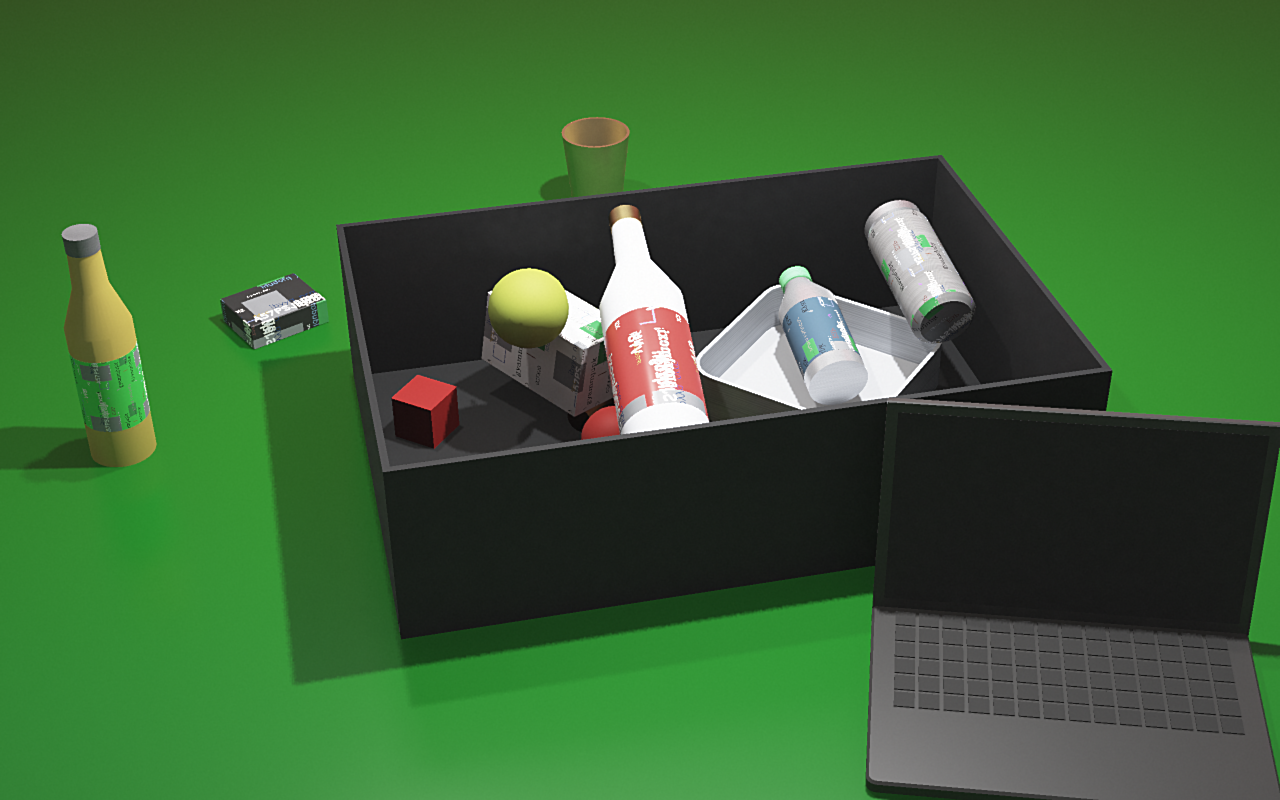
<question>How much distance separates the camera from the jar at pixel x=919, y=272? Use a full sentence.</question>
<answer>Measured from the camera, the jar at pixel x=919, y=272 is 1.71 meters away.</answer>
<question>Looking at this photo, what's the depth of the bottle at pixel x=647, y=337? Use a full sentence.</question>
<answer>Seen from the camera, the bottle at pixel x=647, y=337 lies at a depth of 1.59 meters.</answer>
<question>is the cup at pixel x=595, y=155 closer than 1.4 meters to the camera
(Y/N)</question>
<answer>N</answer>
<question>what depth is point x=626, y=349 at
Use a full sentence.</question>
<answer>The distance from the camera to point x=626, y=349 comes out to 1.59 meters.</answer>
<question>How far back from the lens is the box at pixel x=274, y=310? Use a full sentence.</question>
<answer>The box at pixel x=274, y=310 has a depth from the camera of 1.89 meters.</answer>
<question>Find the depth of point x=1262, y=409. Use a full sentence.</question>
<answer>Point x=1262, y=409 appears at a camera distance of 1.78 meters.</answer>
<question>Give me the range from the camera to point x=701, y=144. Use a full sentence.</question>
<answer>The distance from the camera to point x=701, y=144 is 2.25 meters.</answer>
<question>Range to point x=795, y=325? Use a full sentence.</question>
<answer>The distance from the camera to point x=795, y=325 is 1.73 meters.</answer>
